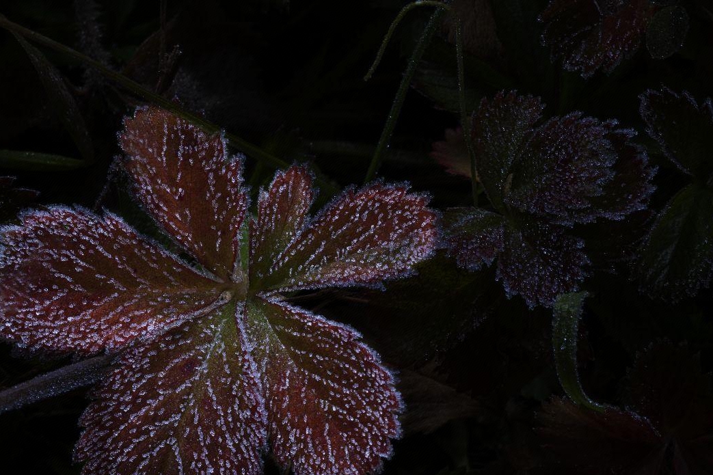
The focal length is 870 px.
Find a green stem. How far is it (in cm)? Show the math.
Position in the image: (463, 103)
Edges: (455, 12), (476, 205)
Apparent size = sqrt((476 - 455)**2 + (205 - 12)**2) = 194 px
Physical size ~ 2.6 cm
Distance from the camera = focal length * physical size / apparent size = 870 * 2.6 / 194 = 11.7 cm
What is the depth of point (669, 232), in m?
0.118
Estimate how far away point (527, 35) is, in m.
0.127
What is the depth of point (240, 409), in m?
0.104
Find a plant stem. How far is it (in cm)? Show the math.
Position in the image: (402, 93)
Edges: (366, 181), (438, 8)
Apparent size = sqrt((438 - 366)**2 + (181 - 8)**2) = 187 px
Physical size ~ 2.6 cm
Distance from the camera = focal length * physical size / apparent size = 870 * 2.6 / 187 = 12.1 cm
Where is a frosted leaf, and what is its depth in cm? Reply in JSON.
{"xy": [177, 434], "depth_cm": 10.4}
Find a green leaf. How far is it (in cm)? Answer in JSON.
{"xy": [12, 158], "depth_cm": 13.2}
